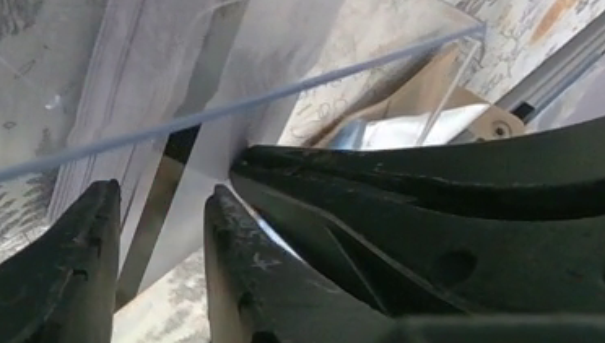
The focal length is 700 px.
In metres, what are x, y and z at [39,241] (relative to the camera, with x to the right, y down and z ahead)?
(-0.040, 0.011, 0.102)

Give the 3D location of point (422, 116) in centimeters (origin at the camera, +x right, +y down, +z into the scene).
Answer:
(5.4, -2.6, 34.0)

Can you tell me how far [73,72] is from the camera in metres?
0.16

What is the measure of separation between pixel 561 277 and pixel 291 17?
0.265 ft

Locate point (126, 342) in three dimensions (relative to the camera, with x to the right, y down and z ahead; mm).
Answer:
(-73, 71, 287)

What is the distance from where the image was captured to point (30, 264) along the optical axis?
9.3cm

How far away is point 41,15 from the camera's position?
0.14m

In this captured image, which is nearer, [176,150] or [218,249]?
[218,249]

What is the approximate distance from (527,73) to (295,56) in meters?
0.46

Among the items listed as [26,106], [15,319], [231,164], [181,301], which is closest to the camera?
[15,319]

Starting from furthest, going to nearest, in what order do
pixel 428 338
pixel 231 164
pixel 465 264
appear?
pixel 231 164 → pixel 465 264 → pixel 428 338

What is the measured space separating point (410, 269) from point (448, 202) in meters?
0.02

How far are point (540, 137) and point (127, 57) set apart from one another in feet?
0.28

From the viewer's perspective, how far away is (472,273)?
0.12 meters

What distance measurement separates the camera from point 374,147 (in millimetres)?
338

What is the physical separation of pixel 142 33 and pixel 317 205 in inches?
2.11

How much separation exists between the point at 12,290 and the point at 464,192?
0.285ft

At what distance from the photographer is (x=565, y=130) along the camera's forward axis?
0.14 metres

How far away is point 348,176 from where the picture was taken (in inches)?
6.31

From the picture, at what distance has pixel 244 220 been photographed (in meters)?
0.12

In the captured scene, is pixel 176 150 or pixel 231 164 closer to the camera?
pixel 176 150

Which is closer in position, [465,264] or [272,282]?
[272,282]

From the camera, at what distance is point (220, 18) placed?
149 mm
